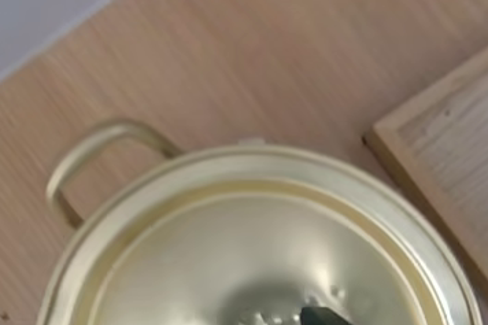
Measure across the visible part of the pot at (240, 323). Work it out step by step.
Actual size ≈ 16.7 cm
Opposite edges: (37, 323), (481, 323)
Size in pixels = 481 - 37 = 444 px
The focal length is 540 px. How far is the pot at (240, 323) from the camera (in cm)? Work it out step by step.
Depth = focal length * actual size / size in pixels = 540 * 16.7 / 444 = 20.3 cm
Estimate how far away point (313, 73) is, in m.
0.286
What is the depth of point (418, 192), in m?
0.251
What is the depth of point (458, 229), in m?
0.244
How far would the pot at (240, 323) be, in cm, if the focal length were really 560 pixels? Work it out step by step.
Depth = focal length * actual size / size in pixels = 560 * 16.7 / 444 = 21.1 cm
